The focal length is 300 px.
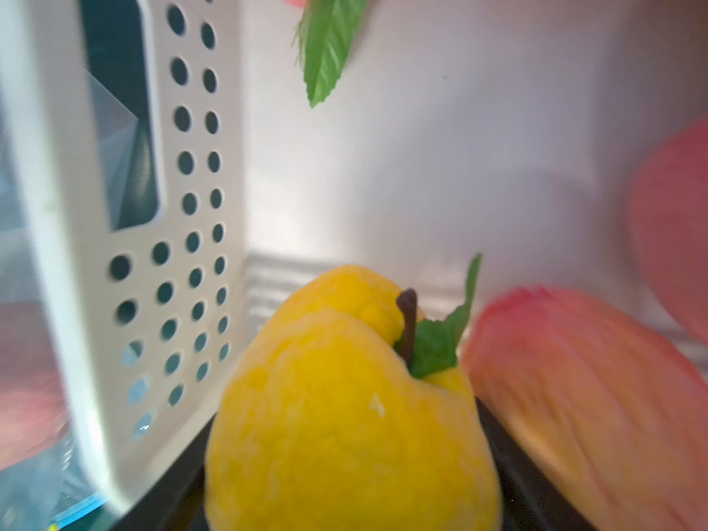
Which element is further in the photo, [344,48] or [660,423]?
[344,48]

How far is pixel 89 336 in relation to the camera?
0.287 ft

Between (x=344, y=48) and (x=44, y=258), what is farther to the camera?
(x=344, y=48)

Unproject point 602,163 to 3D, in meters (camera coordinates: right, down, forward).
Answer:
(0.089, -0.034, 0.110)

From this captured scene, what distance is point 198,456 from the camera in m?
0.065

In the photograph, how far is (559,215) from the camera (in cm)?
11.8

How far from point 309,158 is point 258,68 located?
0.042 m

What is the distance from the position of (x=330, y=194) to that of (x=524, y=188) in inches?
3.11

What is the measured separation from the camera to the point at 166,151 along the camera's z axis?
101 millimetres

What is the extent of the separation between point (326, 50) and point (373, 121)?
0.031 meters

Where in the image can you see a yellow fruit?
(342, 414)

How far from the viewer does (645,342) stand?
8.6cm

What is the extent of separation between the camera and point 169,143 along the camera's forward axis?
3.97 inches

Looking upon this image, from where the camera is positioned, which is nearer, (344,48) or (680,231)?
(680,231)

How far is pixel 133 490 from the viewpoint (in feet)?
0.347

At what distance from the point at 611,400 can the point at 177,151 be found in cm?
14.9

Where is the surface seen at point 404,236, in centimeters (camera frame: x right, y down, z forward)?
(2.2, -1.3, 13.4)

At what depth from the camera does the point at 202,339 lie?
136 mm
